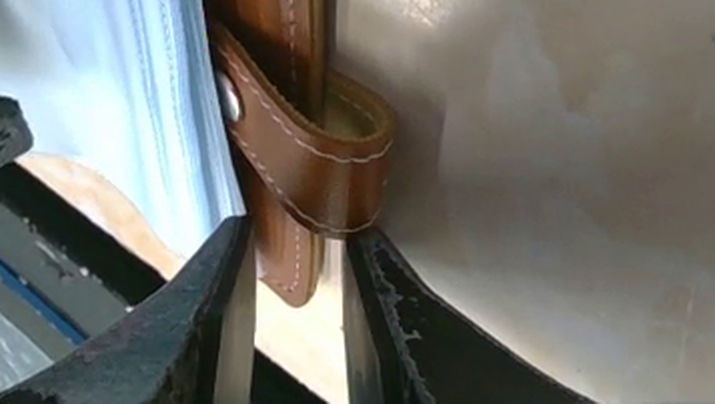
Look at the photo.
**Question:** Work out how far the surface at (7, 273) is from the camera's viewpoint. No need to be exact. Reply in plain English.
**Answer:** From the viewpoint of this photo, the surface at (7, 273) is 352 mm away.

**Question:** Work out how far the surface at (639, 295) is from the camera's viewpoint. No need to be exact. Reply in plain English.
**Answer:** From the viewpoint of this photo, the surface at (639, 295) is 116 mm away.

**Question:** Work out how far the surface at (535, 101) is from the camera's viewpoint. No need to be exact. Reply in plain English.
**Answer:** From the viewpoint of this photo, the surface at (535, 101) is 104 mm away.

**Question:** Work out how far the surface at (625, 139) is from the camera's viewpoint. No need to be exact. Reply in plain English.
**Answer:** From the viewpoint of this photo, the surface at (625, 139) is 99 mm away.

